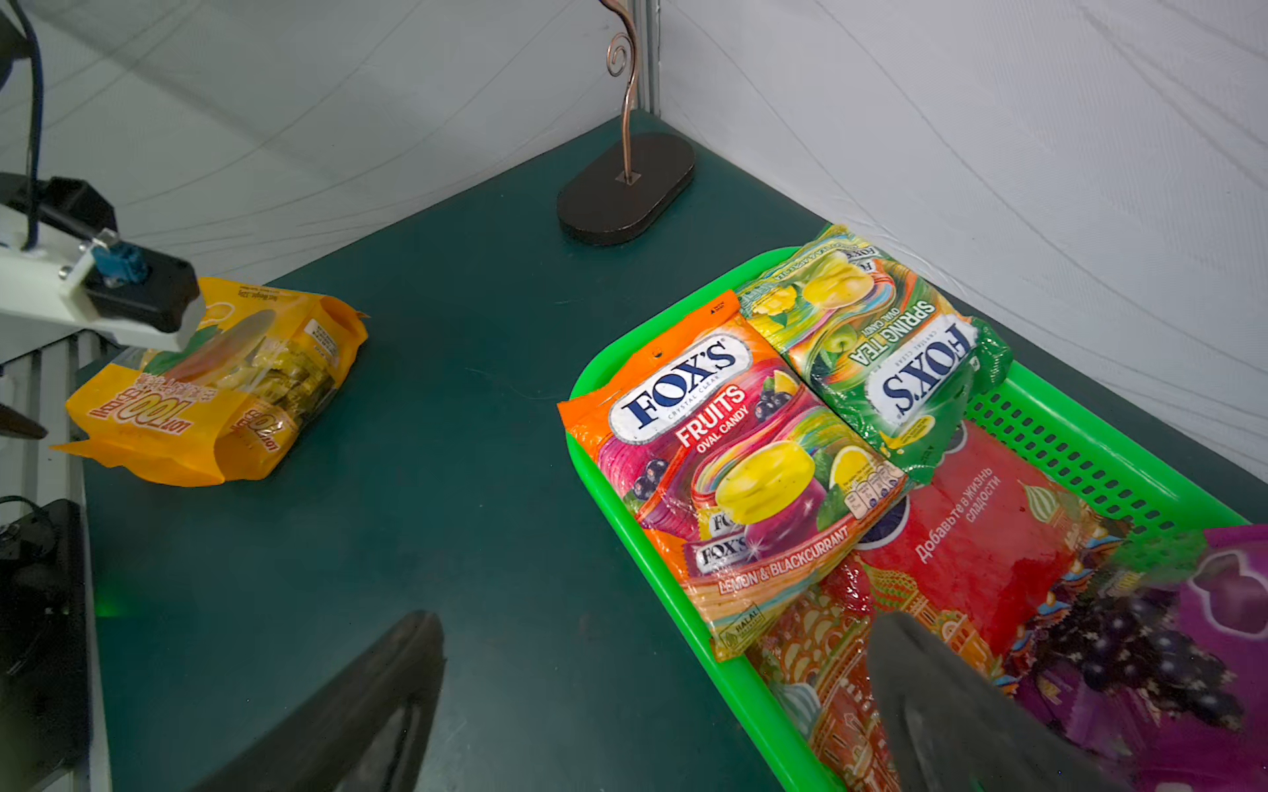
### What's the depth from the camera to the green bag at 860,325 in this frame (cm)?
Approximately 28.7 centimeters

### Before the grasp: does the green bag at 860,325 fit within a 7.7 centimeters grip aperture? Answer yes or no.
No

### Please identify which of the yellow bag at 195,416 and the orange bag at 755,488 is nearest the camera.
The orange bag

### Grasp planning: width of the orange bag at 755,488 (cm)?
Approximately 12.3 centimeters

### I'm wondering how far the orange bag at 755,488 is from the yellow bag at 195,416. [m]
Approximately 0.421 meters

